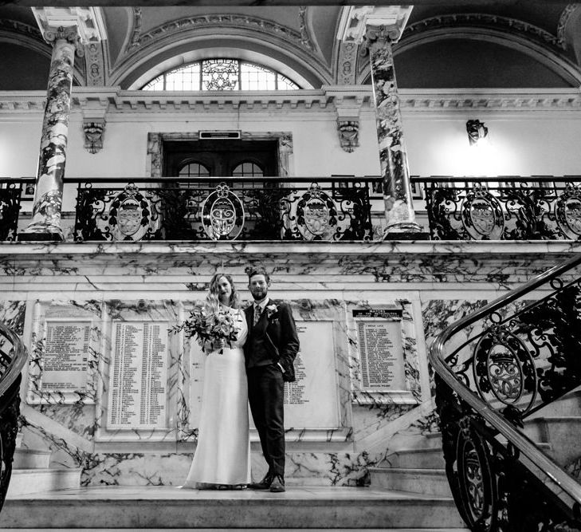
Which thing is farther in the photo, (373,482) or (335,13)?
(335,13)

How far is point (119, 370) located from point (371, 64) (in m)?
6.67

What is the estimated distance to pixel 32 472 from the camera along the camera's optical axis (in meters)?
5.67

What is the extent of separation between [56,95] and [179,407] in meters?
5.66

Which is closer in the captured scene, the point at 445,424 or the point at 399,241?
the point at 445,424

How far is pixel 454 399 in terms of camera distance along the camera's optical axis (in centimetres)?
396

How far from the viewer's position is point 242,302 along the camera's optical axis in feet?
25.7

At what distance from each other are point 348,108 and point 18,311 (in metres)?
8.45

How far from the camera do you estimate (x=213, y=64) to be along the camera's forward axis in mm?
14320

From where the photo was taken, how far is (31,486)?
5.65 meters

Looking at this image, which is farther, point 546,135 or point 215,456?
point 546,135

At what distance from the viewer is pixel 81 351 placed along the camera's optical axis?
7492mm

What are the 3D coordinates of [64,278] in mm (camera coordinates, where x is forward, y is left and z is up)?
(7879, 3112, -175)

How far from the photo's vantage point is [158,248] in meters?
7.85

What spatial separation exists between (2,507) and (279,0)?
4.11 metres

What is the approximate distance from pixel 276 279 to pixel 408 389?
2320mm

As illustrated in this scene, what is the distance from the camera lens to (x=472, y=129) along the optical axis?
13391 mm

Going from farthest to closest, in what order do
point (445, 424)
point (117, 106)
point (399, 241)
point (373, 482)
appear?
point (117, 106)
point (399, 241)
point (373, 482)
point (445, 424)

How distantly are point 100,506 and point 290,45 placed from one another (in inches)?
482

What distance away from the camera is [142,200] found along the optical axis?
28.5 ft

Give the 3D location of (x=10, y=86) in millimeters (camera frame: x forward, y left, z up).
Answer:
(13430, 6556, 4202)

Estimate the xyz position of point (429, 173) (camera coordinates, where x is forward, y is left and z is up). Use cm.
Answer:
(1305, -318, 211)

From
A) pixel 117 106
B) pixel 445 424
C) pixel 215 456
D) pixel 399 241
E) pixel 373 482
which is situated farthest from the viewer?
pixel 117 106
